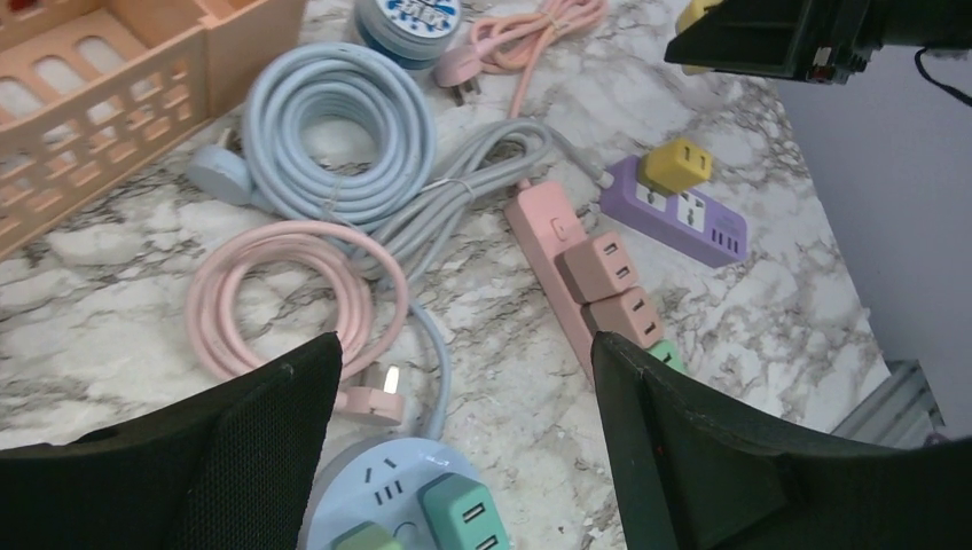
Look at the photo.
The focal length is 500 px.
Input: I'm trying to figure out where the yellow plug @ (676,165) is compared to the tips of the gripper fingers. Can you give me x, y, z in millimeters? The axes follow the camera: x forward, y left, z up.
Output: (243, -155, 110)
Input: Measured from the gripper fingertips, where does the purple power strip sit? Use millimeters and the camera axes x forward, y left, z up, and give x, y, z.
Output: (295, -181, 73)
